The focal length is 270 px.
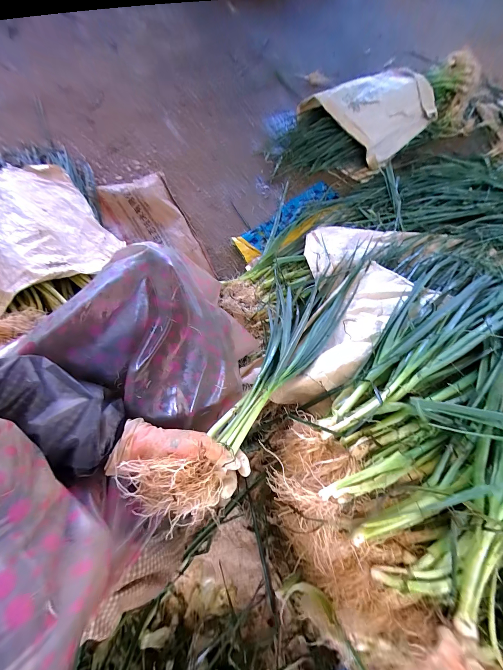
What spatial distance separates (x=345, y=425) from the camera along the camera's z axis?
0.433 meters

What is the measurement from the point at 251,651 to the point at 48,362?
672 millimetres

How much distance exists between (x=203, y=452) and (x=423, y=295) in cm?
64.0

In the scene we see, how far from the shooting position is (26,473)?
0.690 ft

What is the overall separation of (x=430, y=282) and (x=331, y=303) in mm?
271

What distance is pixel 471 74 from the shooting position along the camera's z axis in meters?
1.184

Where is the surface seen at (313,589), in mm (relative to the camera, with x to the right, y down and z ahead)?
(95, 390, 415)

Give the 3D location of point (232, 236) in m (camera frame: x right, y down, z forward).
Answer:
(-0.065, -0.345, 0.948)

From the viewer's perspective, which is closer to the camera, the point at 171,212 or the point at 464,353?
the point at 464,353

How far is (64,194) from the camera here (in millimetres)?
841

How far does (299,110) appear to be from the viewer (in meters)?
1.120

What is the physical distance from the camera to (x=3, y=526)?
185 millimetres

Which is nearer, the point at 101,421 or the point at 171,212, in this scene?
the point at 101,421

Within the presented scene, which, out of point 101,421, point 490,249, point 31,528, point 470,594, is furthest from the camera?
point 490,249

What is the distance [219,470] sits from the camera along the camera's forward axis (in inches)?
13.32

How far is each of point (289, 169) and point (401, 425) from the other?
3.342ft

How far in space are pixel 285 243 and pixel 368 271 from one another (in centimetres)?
30.2

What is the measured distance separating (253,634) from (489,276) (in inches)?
39.34

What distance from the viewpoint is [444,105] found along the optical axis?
1.203 meters

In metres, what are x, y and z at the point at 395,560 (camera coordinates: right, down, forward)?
(0.206, 0.323, 0.388)

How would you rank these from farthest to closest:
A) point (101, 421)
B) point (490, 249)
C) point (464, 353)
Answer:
point (490, 249) > point (464, 353) > point (101, 421)

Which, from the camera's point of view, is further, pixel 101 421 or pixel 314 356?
pixel 314 356

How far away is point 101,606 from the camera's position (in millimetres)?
328
